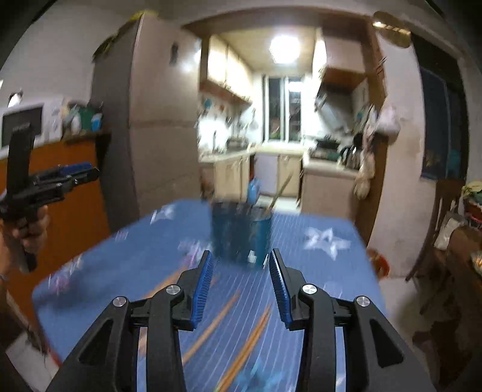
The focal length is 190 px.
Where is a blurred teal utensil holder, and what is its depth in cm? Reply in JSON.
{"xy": [241, 232], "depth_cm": 37.4}
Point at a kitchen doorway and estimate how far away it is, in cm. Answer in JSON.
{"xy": [280, 121], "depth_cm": 316.6}
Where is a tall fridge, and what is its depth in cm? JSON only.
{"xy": [150, 121], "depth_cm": 80.9}
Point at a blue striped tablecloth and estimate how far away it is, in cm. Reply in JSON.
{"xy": [316, 271], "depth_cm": 38.0}
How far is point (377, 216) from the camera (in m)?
1.061
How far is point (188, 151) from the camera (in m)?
1.150
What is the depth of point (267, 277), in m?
0.374
